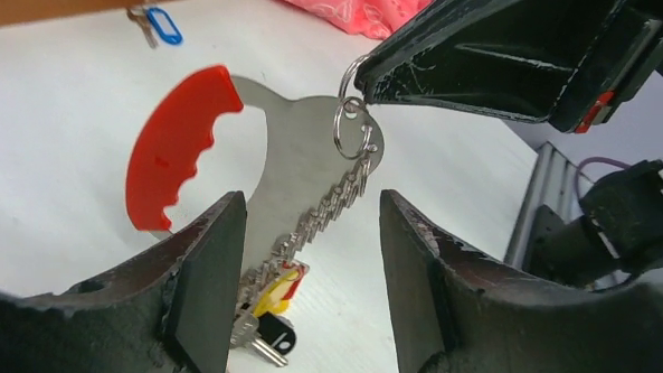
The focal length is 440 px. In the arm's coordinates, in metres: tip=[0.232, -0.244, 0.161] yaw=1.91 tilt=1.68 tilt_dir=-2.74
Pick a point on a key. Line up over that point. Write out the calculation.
Key: pixel (135, 14)
Where the gripper would land: (175, 354)
Error right in the picture ≈ -0.107 m
Error up in the picture ≈ 0.280 m
Picture right, in the arm's axes = (cos(yaw), sin(yaw)) = (cos(1.91), sin(1.91)) = (-0.333, 0.943)
Picture up, in the arm's axes = (-sin(yaw), cos(yaw)) = (-0.943, -0.333)
Move = error right * picture right + error up * picture up = -0.107 * (-0.333, 0.943) + 0.280 * (-0.943, -0.333) = (-0.228, -0.194) m
Target = tip + move = (0.232, -0.244) + (-0.228, -0.194) = (0.004, -0.438) m
Length of the move = sqrt((-0.228)^2 + (-0.194)^2) = 0.299 m
Lined up already (within 0.02 m)? 0.299 >= 0.02, so no
